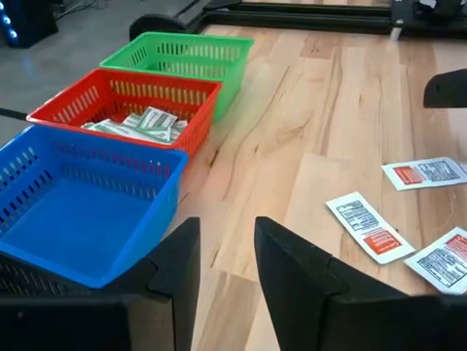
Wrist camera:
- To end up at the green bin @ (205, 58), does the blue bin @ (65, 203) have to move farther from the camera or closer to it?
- Farther
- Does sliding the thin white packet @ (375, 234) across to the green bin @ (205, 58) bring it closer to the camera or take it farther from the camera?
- Farther
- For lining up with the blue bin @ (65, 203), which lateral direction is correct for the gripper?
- Left
